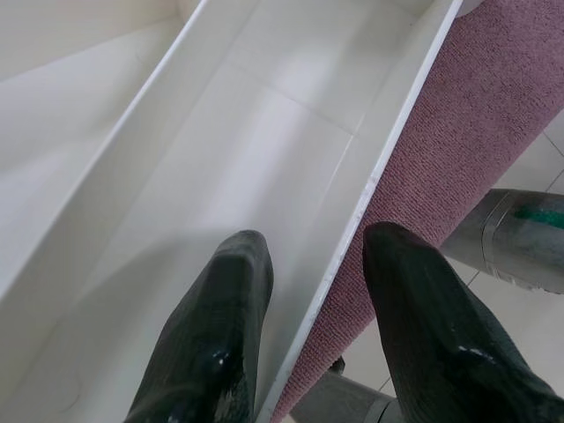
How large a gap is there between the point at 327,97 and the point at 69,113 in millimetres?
117

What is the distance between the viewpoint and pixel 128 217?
0.139 metres

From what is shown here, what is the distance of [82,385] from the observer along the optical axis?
0.402ft

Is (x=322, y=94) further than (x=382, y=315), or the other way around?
(x=322, y=94)

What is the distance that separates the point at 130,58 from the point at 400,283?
15.7 centimetres

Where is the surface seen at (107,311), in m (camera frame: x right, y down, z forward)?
(-0.065, 0.037, 0.130)

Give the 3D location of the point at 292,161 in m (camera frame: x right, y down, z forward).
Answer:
(0.003, -0.021, 0.155)

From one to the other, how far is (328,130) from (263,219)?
5.0 centimetres

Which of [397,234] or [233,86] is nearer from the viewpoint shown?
[397,234]

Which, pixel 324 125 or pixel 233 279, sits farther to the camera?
pixel 324 125

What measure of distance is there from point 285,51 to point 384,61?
4.6cm

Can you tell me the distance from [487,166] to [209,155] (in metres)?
0.122

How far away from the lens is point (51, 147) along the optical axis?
0.154m

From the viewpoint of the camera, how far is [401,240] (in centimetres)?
8.2

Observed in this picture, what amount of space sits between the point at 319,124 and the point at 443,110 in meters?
0.057

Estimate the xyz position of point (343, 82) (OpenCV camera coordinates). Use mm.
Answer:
(27, -60, 168)

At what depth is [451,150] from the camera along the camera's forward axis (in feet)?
0.521

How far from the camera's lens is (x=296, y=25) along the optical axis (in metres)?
0.170

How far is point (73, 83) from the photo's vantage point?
0.536 feet

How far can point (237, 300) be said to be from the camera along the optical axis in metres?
0.067

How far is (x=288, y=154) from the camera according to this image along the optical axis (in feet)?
0.515
